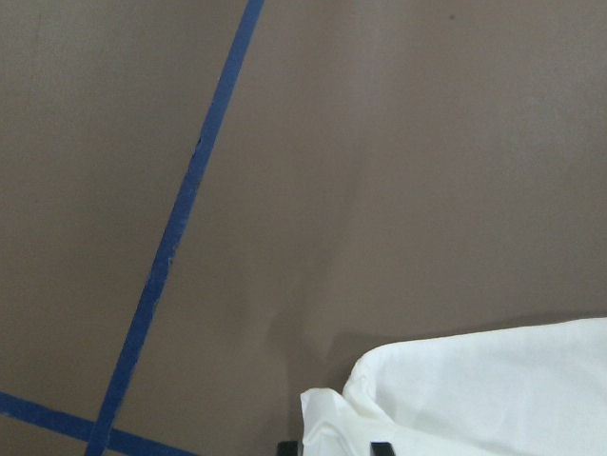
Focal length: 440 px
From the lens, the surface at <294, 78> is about 10 inches away.
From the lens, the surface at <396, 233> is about 10 inches away.
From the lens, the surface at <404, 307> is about 9 inches away.
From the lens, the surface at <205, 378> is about 9 inches away.
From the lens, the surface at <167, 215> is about 10 inches away.
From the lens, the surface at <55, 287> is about 9 inches away.
